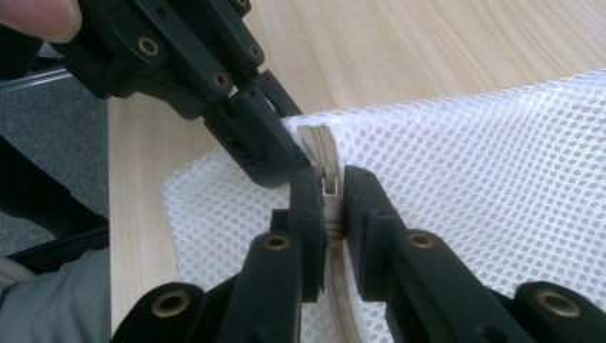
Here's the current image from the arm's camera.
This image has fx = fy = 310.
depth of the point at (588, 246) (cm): 13.7
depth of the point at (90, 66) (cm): 9.6
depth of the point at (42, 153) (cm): 102.3
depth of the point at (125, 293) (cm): 14.7
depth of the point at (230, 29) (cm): 11.4
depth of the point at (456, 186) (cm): 14.6
